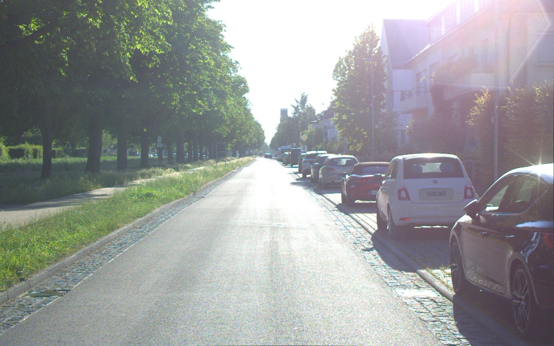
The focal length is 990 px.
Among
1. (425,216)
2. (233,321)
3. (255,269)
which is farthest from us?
(425,216)

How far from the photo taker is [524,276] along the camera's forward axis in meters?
8.15

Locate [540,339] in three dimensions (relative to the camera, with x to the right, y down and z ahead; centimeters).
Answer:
(214, 136, 797)

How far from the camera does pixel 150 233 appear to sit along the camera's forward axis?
19.2m

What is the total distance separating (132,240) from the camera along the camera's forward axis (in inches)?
711

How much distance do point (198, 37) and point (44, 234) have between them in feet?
103

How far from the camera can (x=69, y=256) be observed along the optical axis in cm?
1424

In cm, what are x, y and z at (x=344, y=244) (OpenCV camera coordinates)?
(119, 128, 1702)

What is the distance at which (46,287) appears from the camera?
12126 mm

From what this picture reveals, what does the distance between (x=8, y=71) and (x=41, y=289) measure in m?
19.6

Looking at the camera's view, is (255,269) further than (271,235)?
No

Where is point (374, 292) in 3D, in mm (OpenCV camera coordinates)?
(1133, 1403, 11308)

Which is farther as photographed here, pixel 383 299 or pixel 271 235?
pixel 271 235

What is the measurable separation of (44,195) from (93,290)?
17.3 metres

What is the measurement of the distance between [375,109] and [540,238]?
65.3m

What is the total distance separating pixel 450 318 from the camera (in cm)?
960

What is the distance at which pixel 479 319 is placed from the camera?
950cm

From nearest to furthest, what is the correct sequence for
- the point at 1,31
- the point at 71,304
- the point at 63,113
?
the point at 71,304 < the point at 1,31 < the point at 63,113

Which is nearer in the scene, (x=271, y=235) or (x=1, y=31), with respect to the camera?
(x=271, y=235)

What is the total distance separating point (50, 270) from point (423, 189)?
717 centimetres

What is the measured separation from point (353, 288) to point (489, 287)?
6.00ft

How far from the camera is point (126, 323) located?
9126 mm

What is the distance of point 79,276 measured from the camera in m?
13.0
